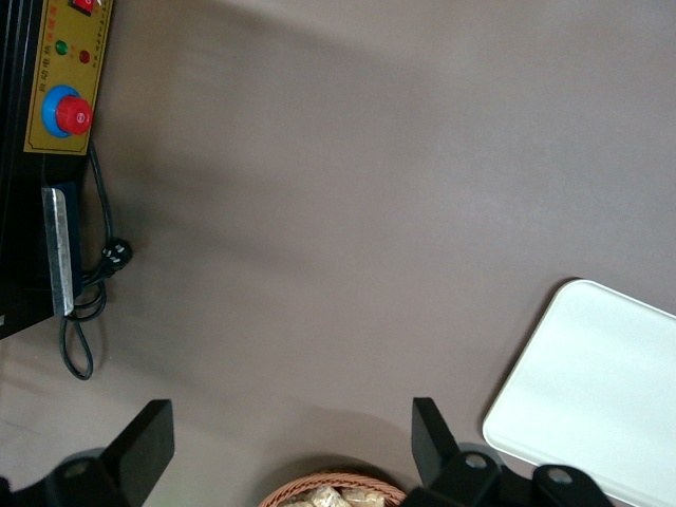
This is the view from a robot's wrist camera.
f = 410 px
how about point (64, 41), is it farther than 200 mm from the camera
Write 1 for yes and 0 for no.
1
Is the distance from the camera to point (50, 370) smaller than the distance from the camera to point (76, 249)? Write 1 for yes and 0 for no.
0
What distance separates point (319, 316) from the camera (millimeters)? Use a full sentence.
Relative to the camera, point (319, 316) sits at a depth of 533 mm.
At what distance from the camera does point (373, 391) appear (millimeters)? Use a full sentence.
Point (373, 391) has a depth from the camera of 549 mm.
